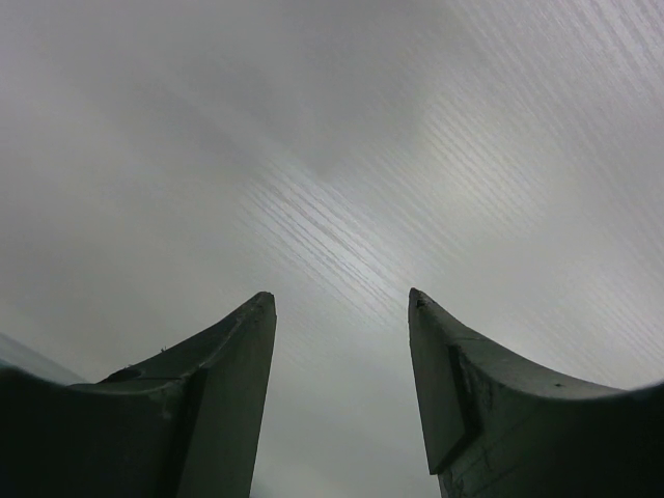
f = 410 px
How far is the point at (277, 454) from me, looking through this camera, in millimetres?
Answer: 305 millimetres
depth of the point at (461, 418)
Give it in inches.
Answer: 3.2 inches
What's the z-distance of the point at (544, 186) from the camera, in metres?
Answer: 0.188 metres
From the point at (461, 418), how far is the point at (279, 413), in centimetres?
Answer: 22.6 centimetres
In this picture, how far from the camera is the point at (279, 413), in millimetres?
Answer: 281 millimetres
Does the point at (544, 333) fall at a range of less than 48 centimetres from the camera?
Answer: yes
